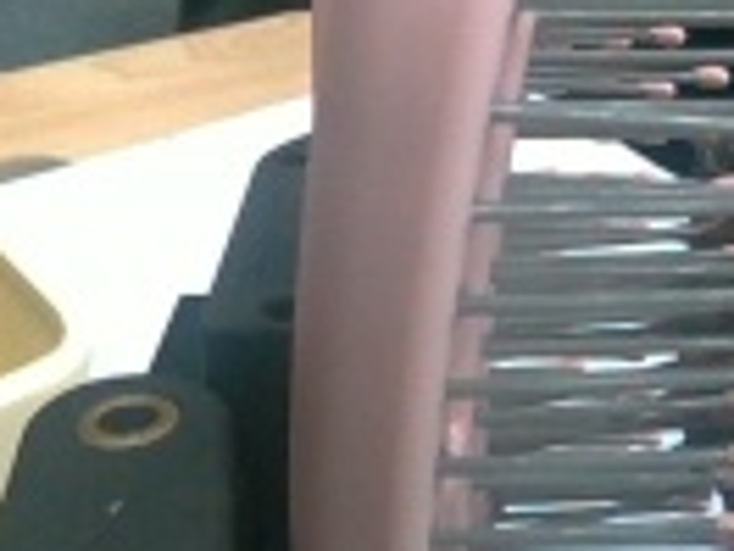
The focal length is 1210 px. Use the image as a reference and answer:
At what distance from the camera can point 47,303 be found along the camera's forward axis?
22.9 centimetres

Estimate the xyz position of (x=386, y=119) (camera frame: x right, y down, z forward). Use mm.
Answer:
(1, -8, 63)

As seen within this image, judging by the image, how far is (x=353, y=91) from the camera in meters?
0.064

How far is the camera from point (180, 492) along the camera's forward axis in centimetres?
6.9

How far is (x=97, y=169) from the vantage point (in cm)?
47.1

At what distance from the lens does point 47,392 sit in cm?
21.6

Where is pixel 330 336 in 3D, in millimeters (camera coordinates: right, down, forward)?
(-2, 3, 67)

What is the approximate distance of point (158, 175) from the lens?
476 millimetres

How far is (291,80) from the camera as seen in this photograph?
0.610 metres

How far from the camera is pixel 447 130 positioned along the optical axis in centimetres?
6.2

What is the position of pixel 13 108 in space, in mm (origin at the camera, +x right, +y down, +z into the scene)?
(-152, -73, 527)

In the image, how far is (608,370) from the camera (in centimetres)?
8.0
